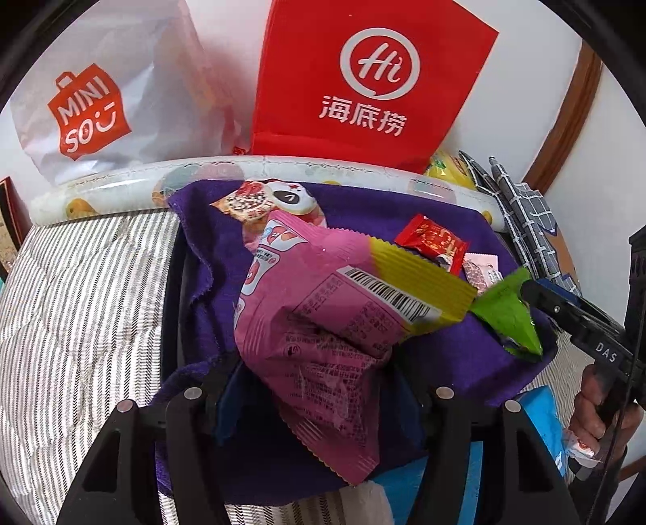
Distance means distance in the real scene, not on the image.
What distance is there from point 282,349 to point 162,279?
12.8 cm

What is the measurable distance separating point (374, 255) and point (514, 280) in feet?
0.569

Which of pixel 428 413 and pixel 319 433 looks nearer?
pixel 428 413

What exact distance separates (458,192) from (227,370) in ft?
1.055

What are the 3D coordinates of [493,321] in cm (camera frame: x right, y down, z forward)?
(14.8, 3.4, 17.0)

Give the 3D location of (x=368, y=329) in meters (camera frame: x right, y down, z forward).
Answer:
(0.017, 0.016, 0.082)

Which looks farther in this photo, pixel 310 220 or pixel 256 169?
pixel 256 169

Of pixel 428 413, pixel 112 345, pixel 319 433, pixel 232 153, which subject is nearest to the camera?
pixel 428 413

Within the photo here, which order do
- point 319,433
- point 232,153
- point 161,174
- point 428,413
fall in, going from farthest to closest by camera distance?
point 232,153, point 161,174, point 319,433, point 428,413

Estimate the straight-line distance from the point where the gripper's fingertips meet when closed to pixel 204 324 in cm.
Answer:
6.8

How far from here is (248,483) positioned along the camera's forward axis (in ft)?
0.285

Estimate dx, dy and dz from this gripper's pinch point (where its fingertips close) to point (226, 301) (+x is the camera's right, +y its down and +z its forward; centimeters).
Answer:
(-5.9, -2.2, 2.2)

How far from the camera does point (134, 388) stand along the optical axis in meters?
0.108

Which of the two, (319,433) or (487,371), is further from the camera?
(487,371)

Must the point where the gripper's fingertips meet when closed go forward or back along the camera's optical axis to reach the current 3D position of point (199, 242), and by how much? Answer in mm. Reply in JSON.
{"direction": "forward", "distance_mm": 22}

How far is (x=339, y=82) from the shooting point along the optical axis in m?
0.184

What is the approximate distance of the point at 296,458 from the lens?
101 millimetres

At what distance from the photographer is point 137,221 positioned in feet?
0.593

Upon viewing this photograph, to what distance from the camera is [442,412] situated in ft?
0.207

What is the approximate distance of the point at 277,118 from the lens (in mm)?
210

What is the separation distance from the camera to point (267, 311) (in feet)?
0.275

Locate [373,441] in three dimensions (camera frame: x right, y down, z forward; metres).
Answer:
(0.024, 0.070, 0.090)

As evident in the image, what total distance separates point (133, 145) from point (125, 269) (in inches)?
4.48

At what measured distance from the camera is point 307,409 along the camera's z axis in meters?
0.091

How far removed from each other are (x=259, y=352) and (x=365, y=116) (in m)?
0.249

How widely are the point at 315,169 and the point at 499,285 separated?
19.5 centimetres

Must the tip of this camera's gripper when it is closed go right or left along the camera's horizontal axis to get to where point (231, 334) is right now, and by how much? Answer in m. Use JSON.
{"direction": "left", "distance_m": 0.052}
